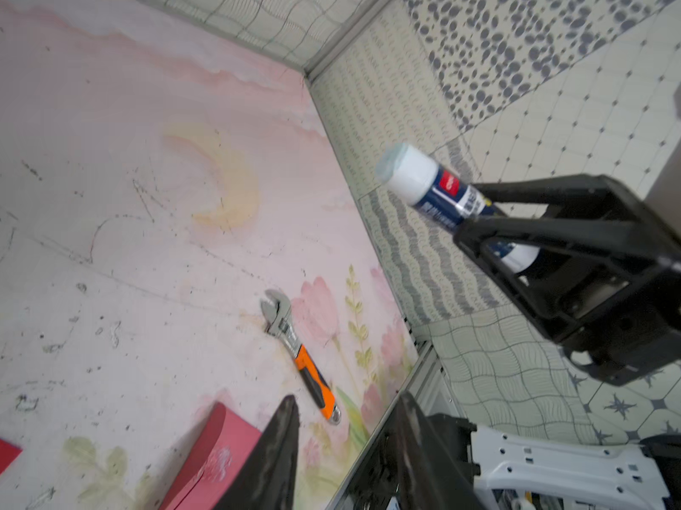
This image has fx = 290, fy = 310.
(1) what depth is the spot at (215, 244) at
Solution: 0.378 metres.
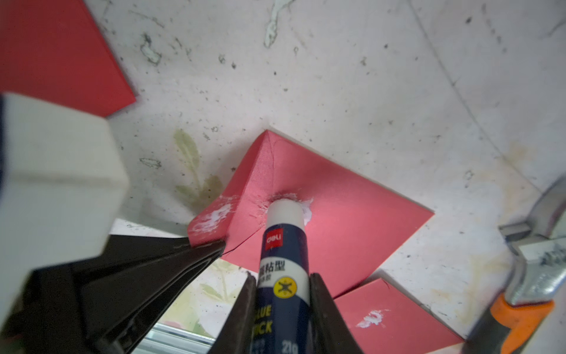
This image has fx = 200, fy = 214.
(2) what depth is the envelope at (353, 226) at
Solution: 0.132 metres.
